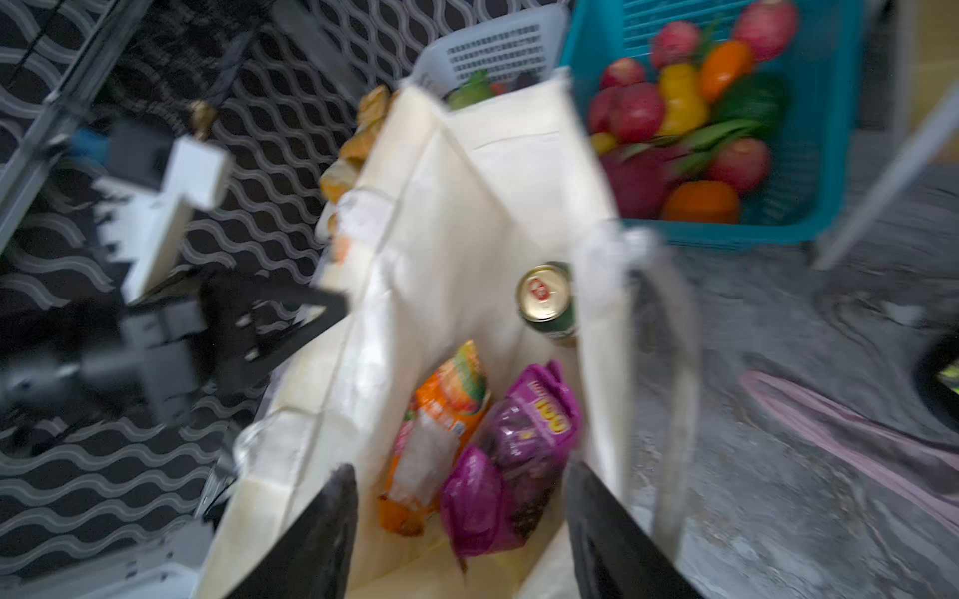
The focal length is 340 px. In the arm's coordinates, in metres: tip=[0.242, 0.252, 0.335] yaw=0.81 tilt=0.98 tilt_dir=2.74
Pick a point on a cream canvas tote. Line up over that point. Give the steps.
Cream canvas tote: at (467, 207)
Spot straight below the gripper: (603, 458)
Error right in the image ≈ -0.055 m
Error up in the image ≈ 0.192 m
Image right, in the arm's axes = (cos(yaw), sin(yaw)) = (cos(0.81), sin(0.81)) = (0.689, 0.724)
Image up, in the arm's axes = (-sin(yaw), cos(yaw)) = (-0.724, 0.689)
Move = error right × image right + error up × image up = -0.055 × (0.689, 0.724) + 0.192 × (-0.724, 0.689) = (-0.177, 0.092) m
Target = tip + move = (0.242, 0.252) + (-0.177, 0.092) = (0.065, 0.344) m
Distance to move = √((-0.177)² + 0.092²) = 0.199 m
Lined up already (within 0.02 m)? 0.199 ≥ 0.02, so no
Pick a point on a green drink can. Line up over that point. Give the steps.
Green drink can: at (545, 301)
Spot straight below the gripper: (603, 458)
Error right in the image ≈ -0.017 m
Error up in the image ≈ 0.133 m
Image right, in the arm's axes = (cos(yaw), sin(yaw)) = (cos(0.81), sin(0.81)) = (0.689, 0.724)
Image up, in the arm's axes = (-sin(yaw), cos(yaw)) = (-0.724, 0.689)
Move = error right × image right + error up × image up = -0.017 × (0.689, 0.724) + 0.133 × (-0.724, 0.689) = (-0.108, 0.079) m
Target = tip + move = (0.242, 0.252) + (-0.108, 0.079) = (0.134, 0.331) m
Distance to move = √((-0.108)² + 0.079²) = 0.134 m
Lined up already (within 0.02 m)? 0.134 ≥ 0.02, so no
